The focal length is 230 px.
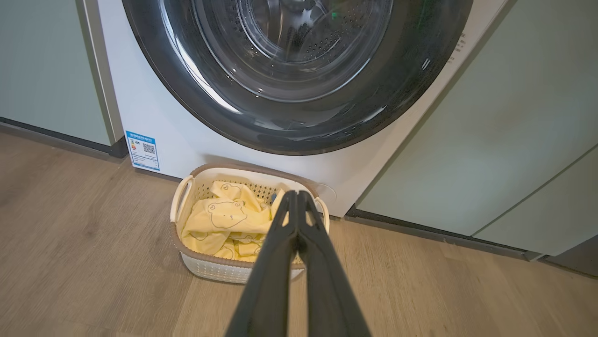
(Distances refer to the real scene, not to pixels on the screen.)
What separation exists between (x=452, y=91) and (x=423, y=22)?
0.163 meters

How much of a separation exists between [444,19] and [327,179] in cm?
39.0

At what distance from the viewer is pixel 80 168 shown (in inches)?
23.30

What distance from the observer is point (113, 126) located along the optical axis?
0.527 m

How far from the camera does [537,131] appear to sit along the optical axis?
47.2cm

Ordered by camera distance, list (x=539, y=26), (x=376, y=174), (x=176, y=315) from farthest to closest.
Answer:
1. (x=376, y=174)
2. (x=176, y=315)
3. (x=539, y=26)

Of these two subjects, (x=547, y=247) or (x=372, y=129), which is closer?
(x=372, y=129)

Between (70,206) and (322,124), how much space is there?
24.68 inches

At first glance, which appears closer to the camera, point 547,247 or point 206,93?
point 206,93

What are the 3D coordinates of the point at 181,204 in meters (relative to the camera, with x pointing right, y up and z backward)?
(-0.244, -0.055, -0.454)

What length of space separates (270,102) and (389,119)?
8.91 inches

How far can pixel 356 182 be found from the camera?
0.601 meters

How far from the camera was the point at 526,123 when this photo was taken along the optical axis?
1.507 ft

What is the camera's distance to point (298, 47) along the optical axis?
1.318 ft

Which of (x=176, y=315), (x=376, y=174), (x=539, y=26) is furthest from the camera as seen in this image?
(x=376, y=174)

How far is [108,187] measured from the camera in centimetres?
57.9

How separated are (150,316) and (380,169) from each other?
587mm

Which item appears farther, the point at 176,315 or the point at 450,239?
the point at 450,239

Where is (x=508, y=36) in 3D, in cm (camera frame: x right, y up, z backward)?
(34.1, 23.1, -35.5)

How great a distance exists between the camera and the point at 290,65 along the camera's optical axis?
1.372ft

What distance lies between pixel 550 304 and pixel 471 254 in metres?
0.330

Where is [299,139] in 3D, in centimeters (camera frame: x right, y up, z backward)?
(-0.4, 7.6, -45.7)

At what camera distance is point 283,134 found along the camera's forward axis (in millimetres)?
456
